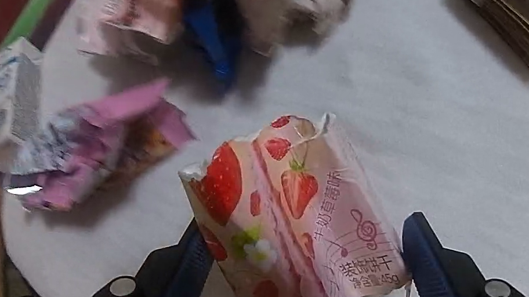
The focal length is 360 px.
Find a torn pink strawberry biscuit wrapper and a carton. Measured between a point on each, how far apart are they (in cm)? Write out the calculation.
Torn pink strawberry biscuit wrapper: pixel (296, 221), depth ≈ 9.8 cm
Carton: pixel (9, 99), depth ≈ 21.8 cm
Gap in the image plane ≈ 25.2 cm
Depth gap = 21.8 - 9.8 = 12.0 cm
Total distance = sqrt(gap in the image plane^2 + depth gap^2) = sqrt(25.2^2 + 12.0^2) = 27.9 cm
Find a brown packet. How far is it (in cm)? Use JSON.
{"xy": [522, 11], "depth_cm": 15.0}
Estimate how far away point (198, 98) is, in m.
0.201
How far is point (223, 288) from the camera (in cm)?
16.0
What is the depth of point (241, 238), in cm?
9.3
